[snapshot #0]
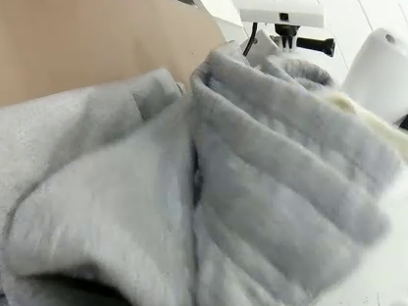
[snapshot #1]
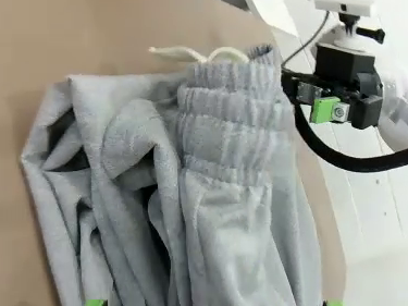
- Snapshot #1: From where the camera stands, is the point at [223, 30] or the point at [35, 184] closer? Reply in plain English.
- Comparing how far the point at [223, 30] and the point at [35, 184] are from the camera, the nearer is the point at [35, 184].
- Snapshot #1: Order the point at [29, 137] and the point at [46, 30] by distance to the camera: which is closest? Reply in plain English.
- Comparing how far the point at [29, 137] and the point at [46, 30] are from the camera, the nearer is the point at [29, 137].
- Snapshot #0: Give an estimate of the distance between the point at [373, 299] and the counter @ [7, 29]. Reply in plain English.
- The counter @ [7, 29] lies at a distance from the point at [373, 299] of about 225.7cm.
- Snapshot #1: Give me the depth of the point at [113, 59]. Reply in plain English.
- The distance between the camera and the point at [113, 59] comes out to 26.6cm.
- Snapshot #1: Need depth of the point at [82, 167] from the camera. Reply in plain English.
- Measured from the camera, the point at [82, 167] is 19.5cm away.
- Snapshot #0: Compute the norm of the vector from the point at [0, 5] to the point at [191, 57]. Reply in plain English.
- From the point at [0, 5] to the point at [191, 57] it is 30.1cm.
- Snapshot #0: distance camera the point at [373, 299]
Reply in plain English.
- In camera coordinates, the point at [373, 299] has a depth of 186.5cm.
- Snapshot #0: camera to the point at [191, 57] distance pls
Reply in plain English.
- Looking through the camera, the point at [191, 57] is about 45.1cm away.
